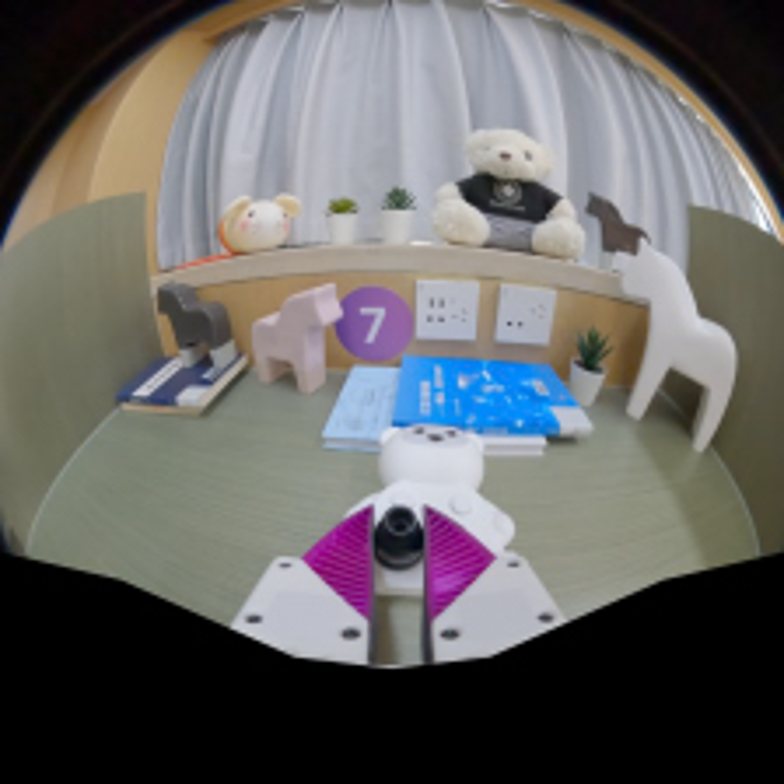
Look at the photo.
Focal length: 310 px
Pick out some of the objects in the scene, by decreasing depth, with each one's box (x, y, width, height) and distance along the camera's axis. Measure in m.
- small potted plant: [326, 196, 31, 49], 0.476 m
- small potted plant: [382, 186, 34, 59], 0.432 m
- plush toy head: [217, 196, 84, 60], 0.424 m
- dark blue book: [116, 357, 126, 49], 0.395 m
- white teddy bear: [434, 130, 150, 129], 0.394 m
- dark gray horse figurine: [158, 284, 80, 84], 0.391 m
- pink horse figurine: [252, 284, 91, 108], 0.384 m
- dark brown horse figurine: [584, 192, 67, 64], 0.378 m
- light blue booklet: [322, 364, 77, 88], 0.369 m
- small potted plant: [570, 326, 42, 80], 0.368 m
- blue book: [392, 357, 200, 81], 0.360 m
- plush toy head: [466, 130, 87, 52], 0.340 m
- white bear figurine: [378, 424, 105, 66], 0.225 m

